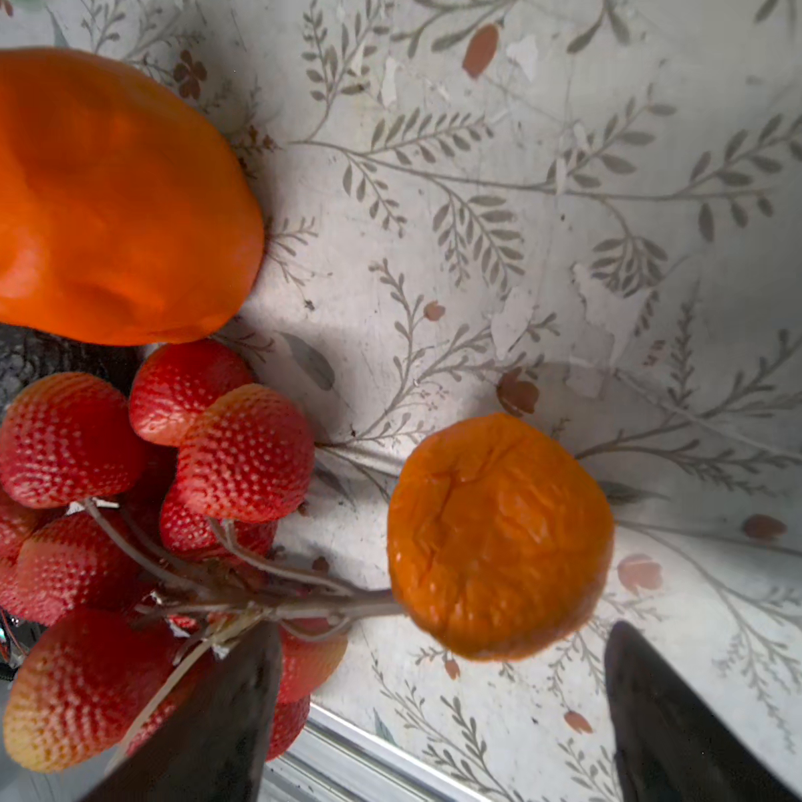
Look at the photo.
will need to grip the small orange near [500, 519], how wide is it approx. 0.049 metres
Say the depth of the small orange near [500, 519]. approx. 0.095 metres
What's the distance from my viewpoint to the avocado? approx. 0.155 metres
